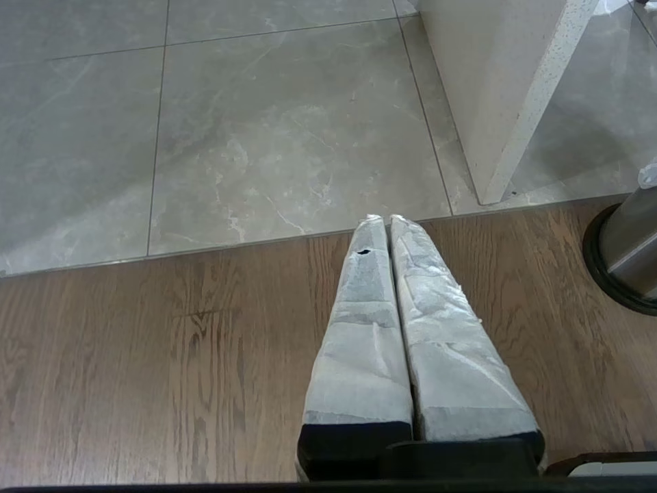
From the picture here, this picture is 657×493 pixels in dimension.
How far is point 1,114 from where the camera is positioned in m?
1.08

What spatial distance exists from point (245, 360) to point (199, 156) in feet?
1.54

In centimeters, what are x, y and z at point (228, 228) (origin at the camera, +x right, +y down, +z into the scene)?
(-19.9, -3.5, 90.0)

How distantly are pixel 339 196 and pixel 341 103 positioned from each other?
259 millimetres

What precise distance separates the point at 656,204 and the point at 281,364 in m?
0.64

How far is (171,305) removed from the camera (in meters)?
0.83

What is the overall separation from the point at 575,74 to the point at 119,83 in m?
1.10

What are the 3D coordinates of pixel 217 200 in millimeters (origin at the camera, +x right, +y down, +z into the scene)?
(-229, -93, 933)

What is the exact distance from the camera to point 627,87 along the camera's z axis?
39.46 inches

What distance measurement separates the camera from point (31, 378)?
2.593 ft

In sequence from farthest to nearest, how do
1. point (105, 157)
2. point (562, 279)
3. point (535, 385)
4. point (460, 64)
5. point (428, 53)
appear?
1. point (428, 53)
2. point (105, 157)
3. point (460, 64)
4. point (562, 279)
5. point (535, 385)

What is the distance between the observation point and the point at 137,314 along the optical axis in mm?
829

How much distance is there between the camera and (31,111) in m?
1.08

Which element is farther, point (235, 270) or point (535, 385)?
point (235, 270)

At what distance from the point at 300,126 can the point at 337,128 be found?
84 millimetres

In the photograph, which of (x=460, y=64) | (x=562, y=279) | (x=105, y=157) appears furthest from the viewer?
(x=105, y=157)

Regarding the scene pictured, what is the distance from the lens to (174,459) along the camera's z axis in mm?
717

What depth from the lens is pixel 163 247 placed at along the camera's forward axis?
0.89 meters

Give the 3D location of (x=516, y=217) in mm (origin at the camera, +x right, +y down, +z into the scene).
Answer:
(373, -57, 870)

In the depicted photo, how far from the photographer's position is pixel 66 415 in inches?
29.84

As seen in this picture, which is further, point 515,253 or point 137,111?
point 137,111

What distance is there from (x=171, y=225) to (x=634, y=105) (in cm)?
105.0
